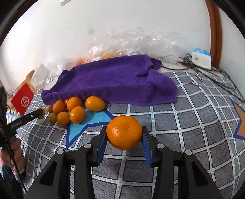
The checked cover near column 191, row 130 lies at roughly 117 mm from the camera.
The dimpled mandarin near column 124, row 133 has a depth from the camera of 94 mm.
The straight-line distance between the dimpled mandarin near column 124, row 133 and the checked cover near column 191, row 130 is 108 mm.
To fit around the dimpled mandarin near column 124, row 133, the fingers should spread 40 mm.
